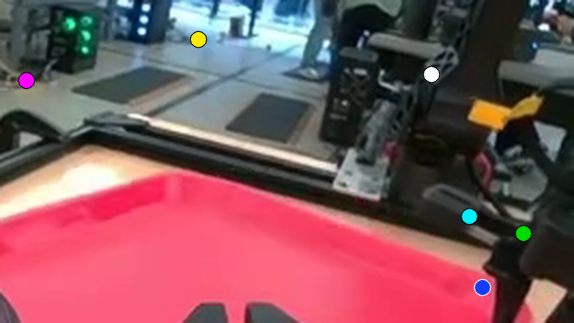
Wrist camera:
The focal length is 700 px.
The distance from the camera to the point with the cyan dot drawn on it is 45.2 cm.
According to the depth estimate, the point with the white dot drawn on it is 70.0 cm from the camera.
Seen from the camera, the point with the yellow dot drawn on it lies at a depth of 581.2 cm.
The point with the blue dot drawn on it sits 58.4 cm from the camera.
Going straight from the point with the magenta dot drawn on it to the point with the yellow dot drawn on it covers 166.2 cm.
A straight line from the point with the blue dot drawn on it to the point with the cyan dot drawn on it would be 15.5 cm long.
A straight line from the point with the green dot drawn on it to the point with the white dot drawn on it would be 29.5 cm long.
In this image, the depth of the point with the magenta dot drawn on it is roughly 457.9 cm.
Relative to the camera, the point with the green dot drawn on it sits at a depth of 43.3 cm.
